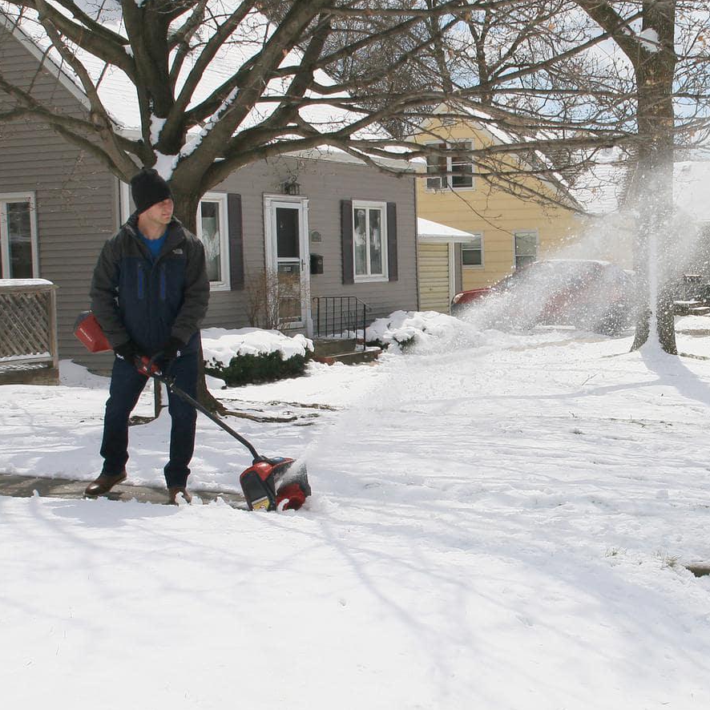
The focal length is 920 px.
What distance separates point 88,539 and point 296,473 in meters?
1.28

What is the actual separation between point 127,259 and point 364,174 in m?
14.8

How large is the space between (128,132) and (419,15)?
23.0 feet

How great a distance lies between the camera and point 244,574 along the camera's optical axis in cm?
344

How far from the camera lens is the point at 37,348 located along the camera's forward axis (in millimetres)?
12587

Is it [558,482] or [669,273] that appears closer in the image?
[558,482]

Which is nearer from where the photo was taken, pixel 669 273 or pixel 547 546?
pixel 547 546

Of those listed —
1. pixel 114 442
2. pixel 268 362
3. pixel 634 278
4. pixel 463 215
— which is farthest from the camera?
pixel 463 215

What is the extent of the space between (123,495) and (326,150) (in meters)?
12.5

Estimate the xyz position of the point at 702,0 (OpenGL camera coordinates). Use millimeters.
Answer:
(2995, 3057, -7909)

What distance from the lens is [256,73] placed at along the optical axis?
737 cm

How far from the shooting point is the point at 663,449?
6.69 m

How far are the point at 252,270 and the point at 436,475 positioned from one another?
11.3 meters

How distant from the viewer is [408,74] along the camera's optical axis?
8.93 m

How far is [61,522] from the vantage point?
4176mm

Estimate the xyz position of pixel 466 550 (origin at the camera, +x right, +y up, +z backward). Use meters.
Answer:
(0.49, -0.86, -4.04)

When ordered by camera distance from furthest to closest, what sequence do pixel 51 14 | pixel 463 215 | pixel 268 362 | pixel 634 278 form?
1. pixel 463 215
2. pixel 634 278
3. pixel 268 362
4. pixel 51 14

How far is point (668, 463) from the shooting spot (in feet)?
20.2

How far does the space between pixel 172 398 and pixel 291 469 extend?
2.64 ft

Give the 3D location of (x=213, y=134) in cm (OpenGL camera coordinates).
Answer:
(-120, 188, -777)

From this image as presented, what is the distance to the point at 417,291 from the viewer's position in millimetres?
21265

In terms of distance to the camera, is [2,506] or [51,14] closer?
[2,506]

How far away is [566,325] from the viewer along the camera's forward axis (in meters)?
20.3
